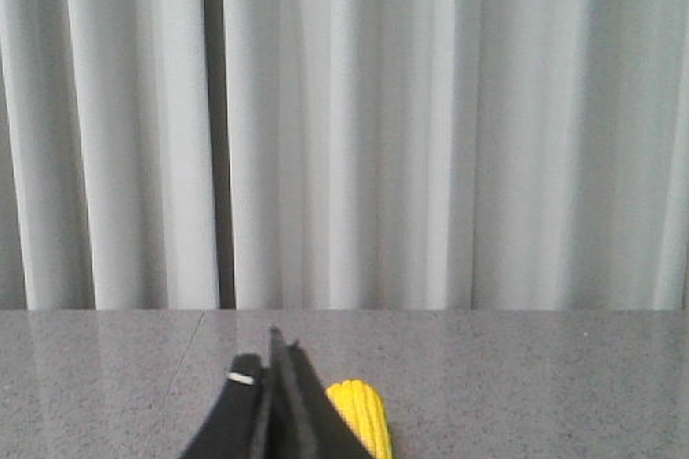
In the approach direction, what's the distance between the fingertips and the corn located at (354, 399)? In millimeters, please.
approximately 330 millimeters
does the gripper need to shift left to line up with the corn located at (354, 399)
no
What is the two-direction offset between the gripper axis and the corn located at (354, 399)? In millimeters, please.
65 millimeters to the right and 234 millimeters down
